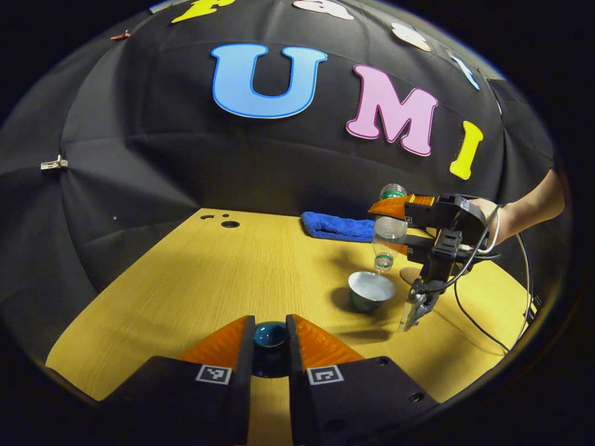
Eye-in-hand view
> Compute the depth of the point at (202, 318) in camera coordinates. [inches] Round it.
Roughly 9 in
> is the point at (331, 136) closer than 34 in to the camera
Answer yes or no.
Yes
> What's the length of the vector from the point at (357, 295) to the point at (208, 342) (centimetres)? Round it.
Roughly 24 cm
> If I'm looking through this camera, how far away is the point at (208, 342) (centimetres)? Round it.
Roughly 8 cm
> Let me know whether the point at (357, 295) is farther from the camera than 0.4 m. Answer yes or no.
No
